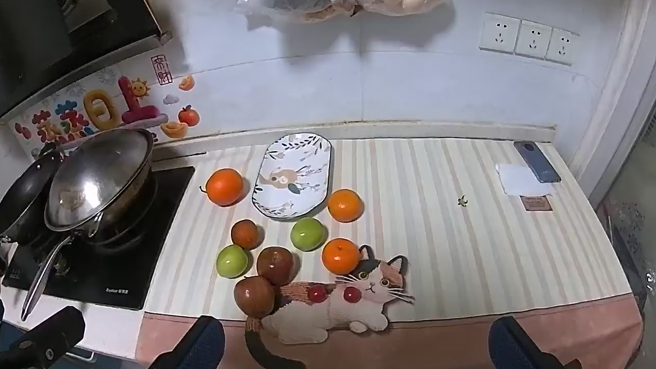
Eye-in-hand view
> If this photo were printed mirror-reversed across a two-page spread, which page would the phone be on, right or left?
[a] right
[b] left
b
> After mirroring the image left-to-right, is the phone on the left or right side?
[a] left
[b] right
a
